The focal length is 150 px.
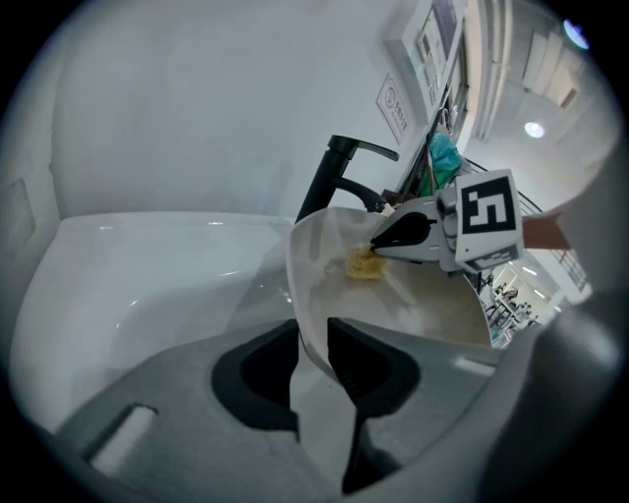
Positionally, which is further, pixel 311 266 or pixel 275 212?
pixel 275 212

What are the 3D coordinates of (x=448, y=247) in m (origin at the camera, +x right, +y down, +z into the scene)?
(0.151, -0.002, 0.133)

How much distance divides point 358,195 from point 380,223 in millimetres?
96

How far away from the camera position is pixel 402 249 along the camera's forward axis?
186 mm

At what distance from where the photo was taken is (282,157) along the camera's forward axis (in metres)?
0.239

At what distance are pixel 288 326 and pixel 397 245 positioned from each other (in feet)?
0.588

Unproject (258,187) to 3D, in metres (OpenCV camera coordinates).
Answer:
(-0.098, -0.111, 0.245)

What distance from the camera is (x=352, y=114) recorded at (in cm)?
26.6

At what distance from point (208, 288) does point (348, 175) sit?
0.409 metres

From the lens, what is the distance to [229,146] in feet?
0.566

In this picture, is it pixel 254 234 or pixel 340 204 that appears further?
pixel 340 204

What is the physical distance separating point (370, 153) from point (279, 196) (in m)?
0.316

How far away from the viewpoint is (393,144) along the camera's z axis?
0.436 meters

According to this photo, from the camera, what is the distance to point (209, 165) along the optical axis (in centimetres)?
16.9

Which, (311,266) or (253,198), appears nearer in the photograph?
(311,266)

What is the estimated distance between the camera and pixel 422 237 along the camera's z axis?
0.169 m

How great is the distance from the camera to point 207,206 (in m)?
0.203
